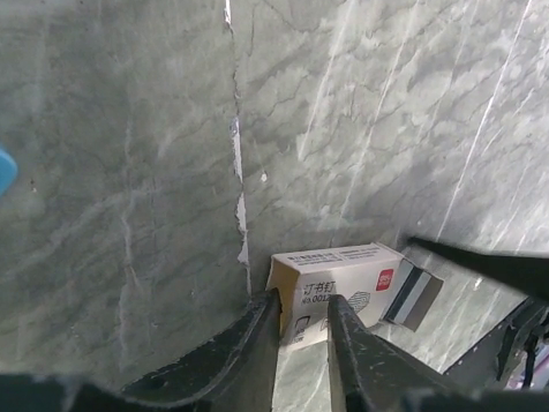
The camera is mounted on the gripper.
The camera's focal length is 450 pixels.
Must the jaws be moved left so they line up with the box near [365, 274]?
no
Where along the depth axis is the box near [365, 274], counting from the camera? (Unit: millimeters) Tell me briefly.
About 160 mm from the camera.
